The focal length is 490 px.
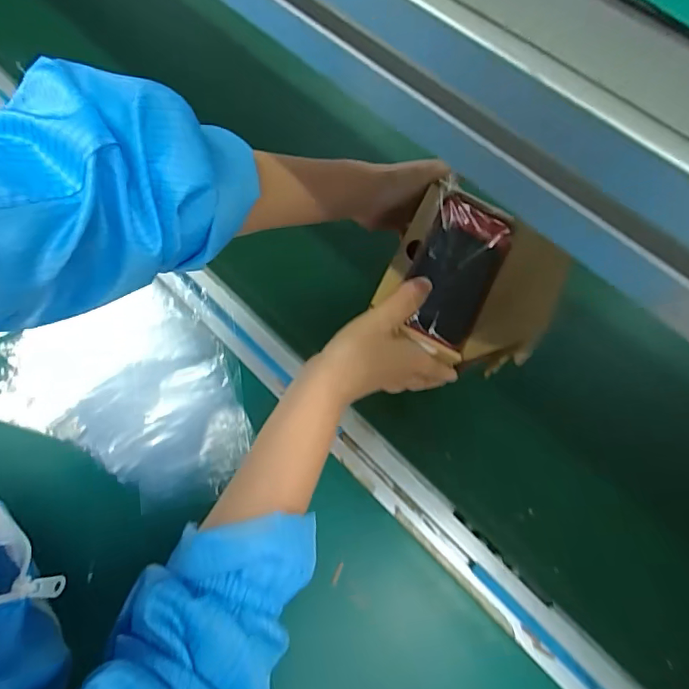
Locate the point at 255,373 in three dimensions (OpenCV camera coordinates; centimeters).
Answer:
(-9.3, 3.1, 51.1)

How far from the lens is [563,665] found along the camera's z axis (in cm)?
41.4

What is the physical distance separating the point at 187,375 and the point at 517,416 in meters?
0.337

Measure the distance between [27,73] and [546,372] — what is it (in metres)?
0.488

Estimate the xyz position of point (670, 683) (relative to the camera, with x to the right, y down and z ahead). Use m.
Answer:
(0.275, 0.286, 0.411)

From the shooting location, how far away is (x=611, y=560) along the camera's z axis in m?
0.440

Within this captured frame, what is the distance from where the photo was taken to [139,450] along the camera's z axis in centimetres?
46.6

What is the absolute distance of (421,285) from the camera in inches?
14.59

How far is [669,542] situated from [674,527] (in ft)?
0.049

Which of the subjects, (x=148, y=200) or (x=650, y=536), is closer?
(x=148, y=200)

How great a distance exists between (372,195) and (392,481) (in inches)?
10.49

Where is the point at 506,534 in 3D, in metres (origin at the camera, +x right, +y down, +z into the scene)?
(0.151, 0.177, 0.453)

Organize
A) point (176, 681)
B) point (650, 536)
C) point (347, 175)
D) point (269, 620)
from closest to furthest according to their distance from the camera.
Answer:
1. point (176, 681)
2. point (269, 620)
3. point (347, 175)
4. point (650, 536)

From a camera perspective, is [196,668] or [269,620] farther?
[269,620]

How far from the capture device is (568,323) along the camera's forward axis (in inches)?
19.81

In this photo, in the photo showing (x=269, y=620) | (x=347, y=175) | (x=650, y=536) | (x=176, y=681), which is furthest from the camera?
(x=650, y=536)

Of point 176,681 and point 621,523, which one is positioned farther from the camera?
point 621,523

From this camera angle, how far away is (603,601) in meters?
0.433

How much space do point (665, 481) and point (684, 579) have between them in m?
0.084

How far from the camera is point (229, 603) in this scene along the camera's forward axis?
0.273 m

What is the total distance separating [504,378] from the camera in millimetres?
501

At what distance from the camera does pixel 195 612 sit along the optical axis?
0.259m

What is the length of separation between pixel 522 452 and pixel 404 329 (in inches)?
8.28
